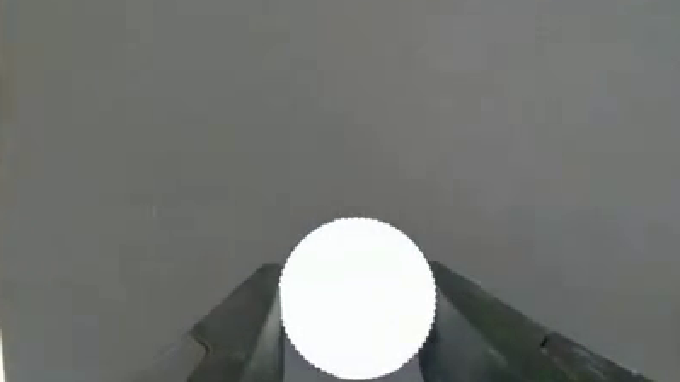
Query: Depth to the surface at (479, 215), please. I need it in cm. Digits only.
Result: 21.0
Query: Depth to the surface at (162, 79), please. I need it in cm. Digits only.
Result: 22.5
Query: Depth to the surface at (462, 103), please. I need it in cm. Digits only.
Result: 21.3
Query: Depth to the surface at (293, 50), please. I need it in cm. Digits only.
Result: 22.0
Query: Depth to the surface at (4, 297), please. I need it in cm. Digits only.
Result: 22.6
Query: Depth to the surface at (4, 324), please. I need it in cm. Digits only.
Result: 22.6
